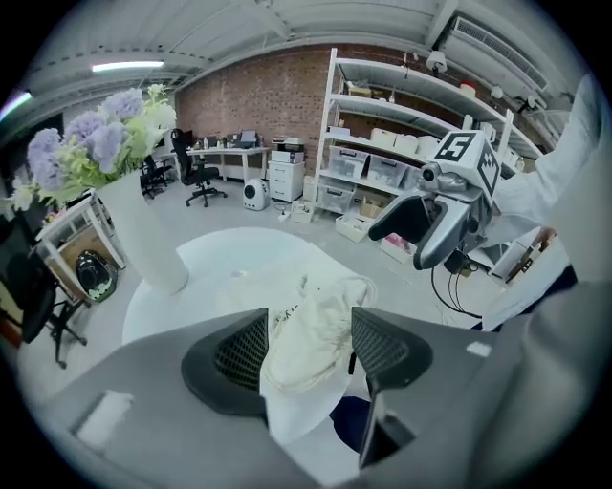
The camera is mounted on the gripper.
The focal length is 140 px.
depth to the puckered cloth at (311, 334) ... 19.2 centimetres
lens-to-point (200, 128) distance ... 237.2 centimetres
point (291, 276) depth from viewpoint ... 29.8 centimetres
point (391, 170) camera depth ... 132.6 centimetres
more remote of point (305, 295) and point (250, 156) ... point (250, 156)
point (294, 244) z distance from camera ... 38.7 centimetres
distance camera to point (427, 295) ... 104.5 centimetres
